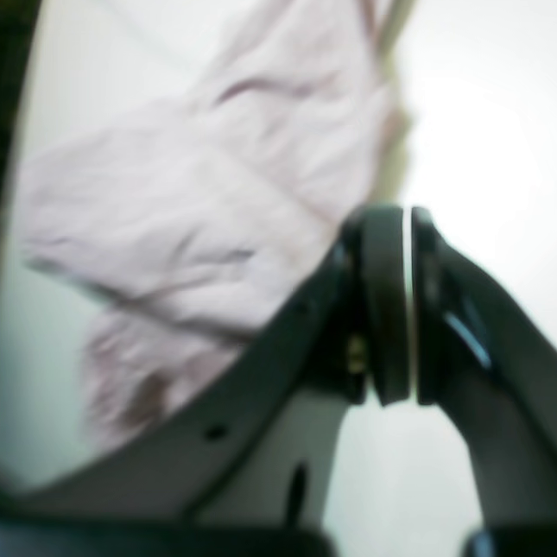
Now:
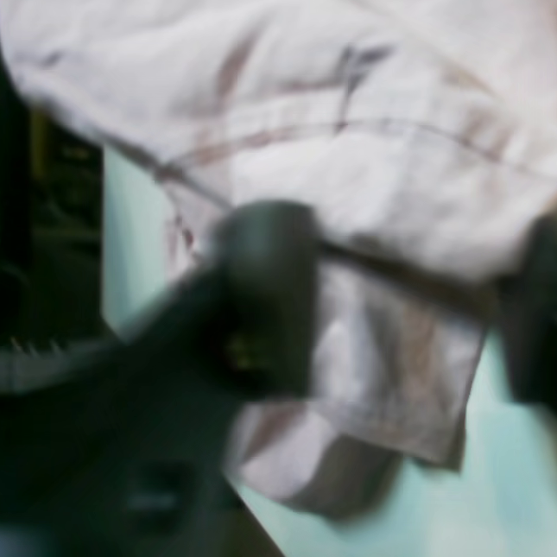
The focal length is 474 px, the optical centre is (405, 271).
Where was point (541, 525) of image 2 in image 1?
[382, 484]
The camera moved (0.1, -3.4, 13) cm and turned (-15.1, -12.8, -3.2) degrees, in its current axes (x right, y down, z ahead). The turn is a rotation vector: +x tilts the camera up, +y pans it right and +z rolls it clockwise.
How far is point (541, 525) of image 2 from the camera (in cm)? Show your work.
Same point in image 1: (382, 484)
Lens distortion: small
Without the rotation = (382, 484) rotated by (15.1, 12.8, 3.2) degrees = (479, 349)
Parallax in y = 349 - 525 = -176 px
Pixels from centre = 349 - 271 = 78 px
Depth = (focal length * move down - pixels from centre * move ahead) / parallax = (474 * (-3.4) - 78 * 13) / (-176) = (-1611.6 - 1014) / (-176) = -2625.6 / (-176) = 14.9 cm
